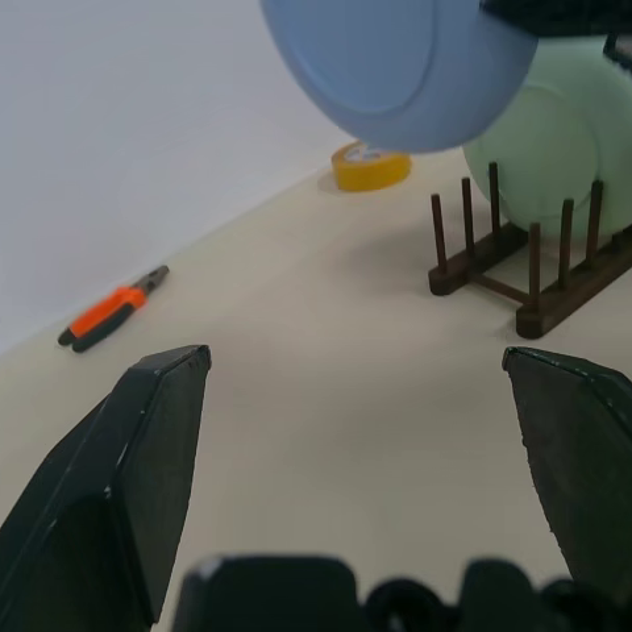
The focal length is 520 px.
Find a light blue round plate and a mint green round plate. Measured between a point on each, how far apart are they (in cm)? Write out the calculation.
Light blue round plate: pixel (395, 61), depth ≈ 23.2 cm
Mint green round plate: pixel (573, 145), depth ≈ 37.1 cm
Offset in the image plane ≈ 15.0 cm
Depth offset = 37.1 - 23.2 = 13.9 cm
Total distance = √(offset in the image plane² + depth offset²) = √(15.0² + 13.9²) = 20.5 cm
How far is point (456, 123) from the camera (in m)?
0.241
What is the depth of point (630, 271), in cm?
42.8
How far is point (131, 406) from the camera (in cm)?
7.1
